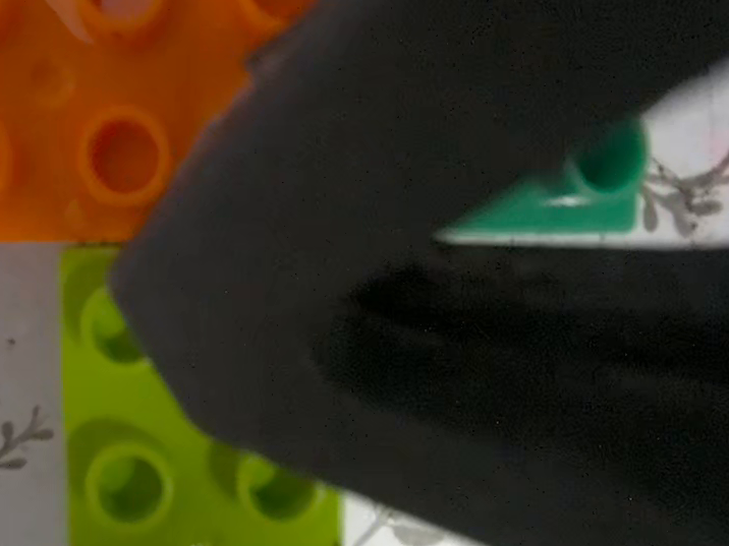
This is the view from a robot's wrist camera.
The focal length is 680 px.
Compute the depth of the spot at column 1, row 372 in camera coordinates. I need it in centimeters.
9.7
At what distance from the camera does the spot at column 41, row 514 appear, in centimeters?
10.0
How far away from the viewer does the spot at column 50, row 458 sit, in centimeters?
10.0
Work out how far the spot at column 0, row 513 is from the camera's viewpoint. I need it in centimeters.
9.8
